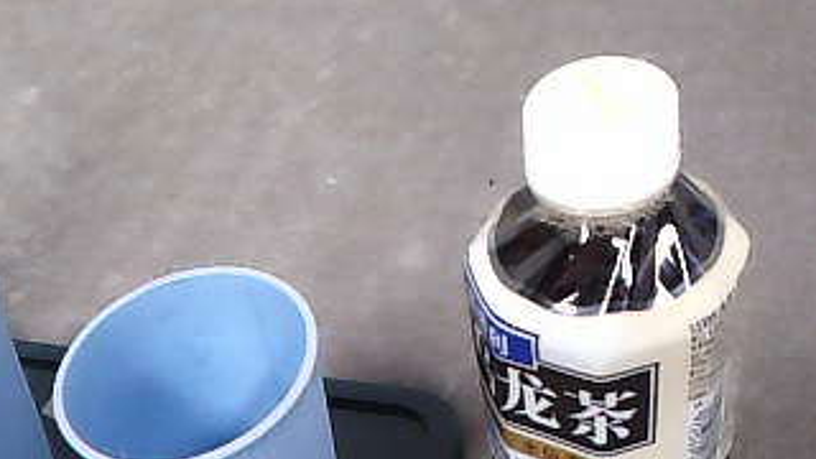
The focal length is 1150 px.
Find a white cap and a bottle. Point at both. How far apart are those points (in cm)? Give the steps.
White cap: pixel (600, 116), depth ≈ 22.9 cm
Bottle: pixel (608, 263), depth ≈ 23.7 cm
Offset in the image plane ≈ 2.9 cm
Depth offset = 23.7 - 22.9 = 0.8 cm
Distance = √(offset in the image plane² + depth offset²) = √(2.9² + 0.8²) = 3.0 cm
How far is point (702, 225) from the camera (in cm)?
24.3
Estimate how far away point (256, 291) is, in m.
0.363
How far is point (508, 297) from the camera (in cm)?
24.8
